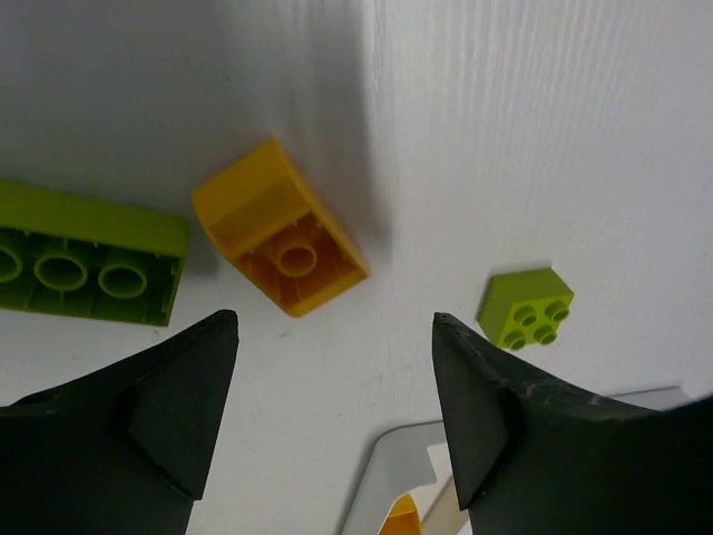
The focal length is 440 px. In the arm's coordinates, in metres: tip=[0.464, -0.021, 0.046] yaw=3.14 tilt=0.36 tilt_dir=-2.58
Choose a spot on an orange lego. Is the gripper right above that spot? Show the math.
Orange lego: pixel (259, 211)
Going straight down, the gripper lands at: (325, 301)
Gap right in the picture ≈ -0.018 m
Gap up in the picture ≈ 0.040 m
Picture right, in the arm's axes = (cos(yaw), sin(yaw)) = (cos(3.14), sin(3.14)) = (-1.000, 0.002)
Picture up, in the arm's axes = (-sin(yaw), cos(yaw)) = (-0.002, -1.000)
Move = gap right × picture right + gap up × picture up = -0.018 × (-1.000, 0.002) + 0.040 × (-0.002, -1.000) = (0.018, -0.040) m
Goal = tip + move = (0.464, -0.021) + (0.018, -0.040) = (0.482, -0.061) m
Distance to move = √(0.018² + (-0.040)²) = 0.044 m
Lined up (within 0.02 m)? 0.044 ≥ 0.02, so no
